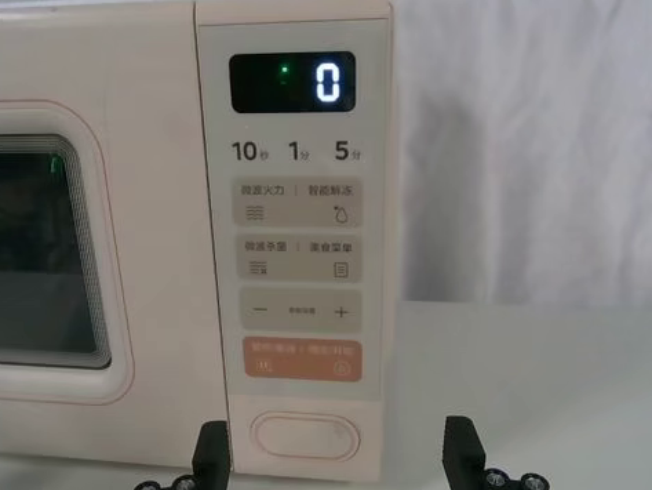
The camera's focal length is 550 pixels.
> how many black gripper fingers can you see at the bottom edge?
two fingers
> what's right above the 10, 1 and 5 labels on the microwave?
The black digital display is right above them.
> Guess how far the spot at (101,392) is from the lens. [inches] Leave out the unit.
11.3
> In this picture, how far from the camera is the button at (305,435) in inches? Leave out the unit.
11.1
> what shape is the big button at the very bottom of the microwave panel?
It's a horizontal oval, like a pill.
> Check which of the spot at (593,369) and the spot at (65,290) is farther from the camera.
spot at (593,369)
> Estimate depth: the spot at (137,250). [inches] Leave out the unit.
10.1
